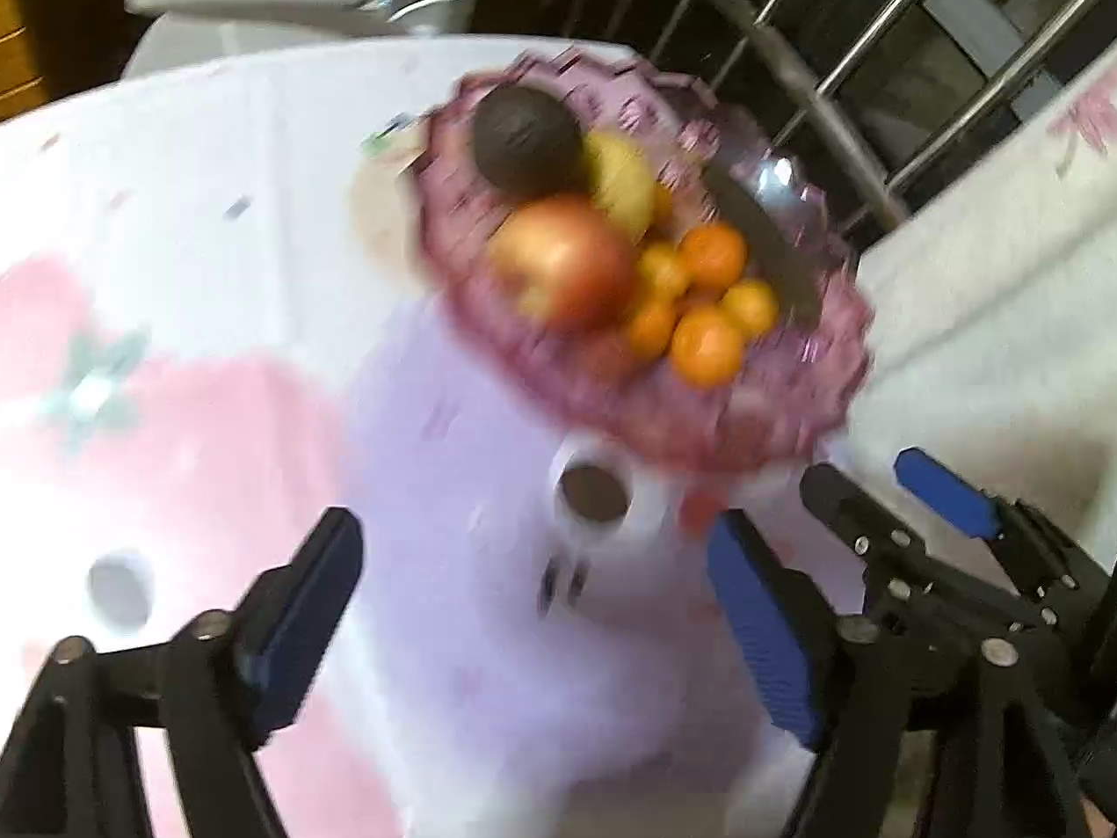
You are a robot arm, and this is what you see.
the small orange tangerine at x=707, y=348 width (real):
4.0 centimeters
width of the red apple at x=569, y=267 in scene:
6.7 centimeters
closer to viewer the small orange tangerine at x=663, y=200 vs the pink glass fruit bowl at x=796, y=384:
the pink glass fruit bowl
